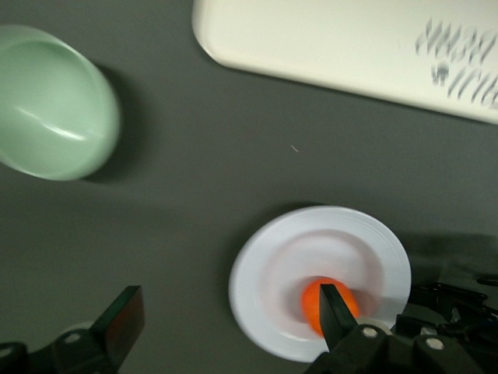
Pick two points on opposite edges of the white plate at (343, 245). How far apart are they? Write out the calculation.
Real size ≈ 21.8 cm
Edge pixels: (234, 315), (400, 243)
Apparent size = √((400 − 234)² + (315 − 243)²) = 181 px
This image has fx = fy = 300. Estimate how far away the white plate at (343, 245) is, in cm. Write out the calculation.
Distance = focal length × real size / apparent size = 300 × 21.8 / 181 = 36.1 cm
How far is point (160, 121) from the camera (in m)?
0.34
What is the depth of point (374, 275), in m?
0.38
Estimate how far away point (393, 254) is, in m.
0.36
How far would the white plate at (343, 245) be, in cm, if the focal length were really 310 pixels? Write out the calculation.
Distance = focal length × real size / apparent size = 310 × 21.8 / 181 = 37.3 cm
